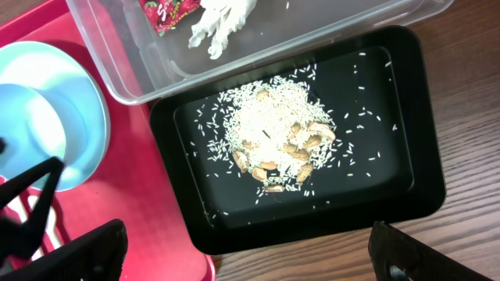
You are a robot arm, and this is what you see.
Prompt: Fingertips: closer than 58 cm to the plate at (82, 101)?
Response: Yes

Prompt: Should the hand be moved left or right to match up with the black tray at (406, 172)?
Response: Right

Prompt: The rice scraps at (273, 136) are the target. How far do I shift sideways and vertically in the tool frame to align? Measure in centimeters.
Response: 2.7 cm right / 4.4 cm down

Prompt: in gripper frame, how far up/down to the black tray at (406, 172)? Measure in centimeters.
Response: 7.6 cm down

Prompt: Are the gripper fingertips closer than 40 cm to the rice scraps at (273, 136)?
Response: Yes

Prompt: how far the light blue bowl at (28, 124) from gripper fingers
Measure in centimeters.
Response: 37.4 cm

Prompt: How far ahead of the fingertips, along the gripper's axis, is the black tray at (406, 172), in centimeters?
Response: 16.6 cm

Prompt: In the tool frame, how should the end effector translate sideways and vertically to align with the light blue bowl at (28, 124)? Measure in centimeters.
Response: 28.8 cm left / 4.7 cm down

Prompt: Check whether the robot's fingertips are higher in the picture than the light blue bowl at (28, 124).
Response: No

